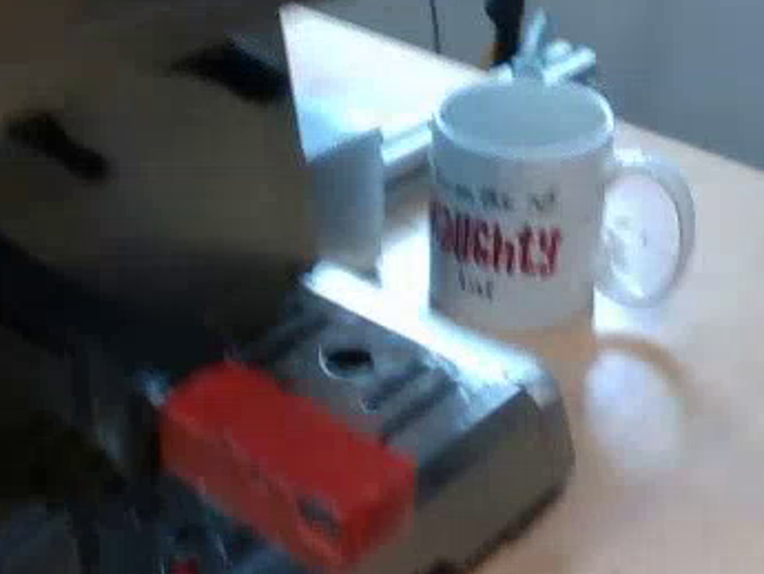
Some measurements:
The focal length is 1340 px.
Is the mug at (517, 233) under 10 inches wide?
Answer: Yes.
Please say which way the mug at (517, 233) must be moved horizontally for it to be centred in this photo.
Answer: Left.
